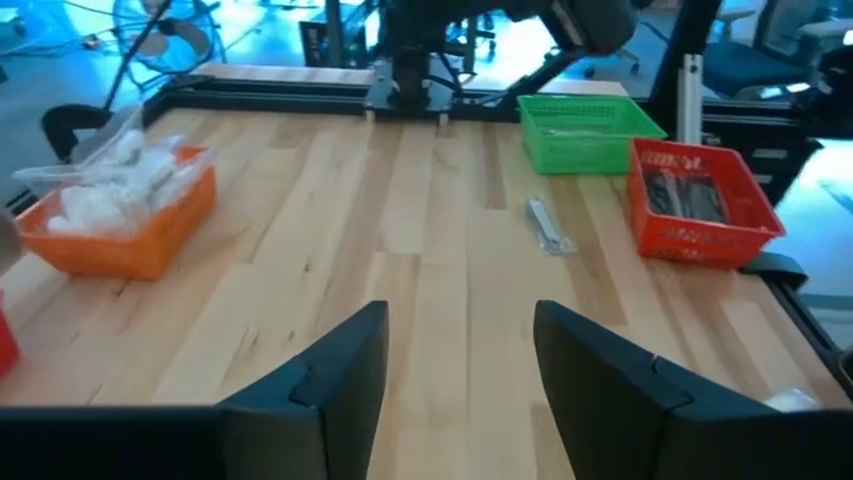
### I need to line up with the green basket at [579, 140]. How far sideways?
Right: 163 mm.

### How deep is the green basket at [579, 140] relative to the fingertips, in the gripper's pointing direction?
417 mm.

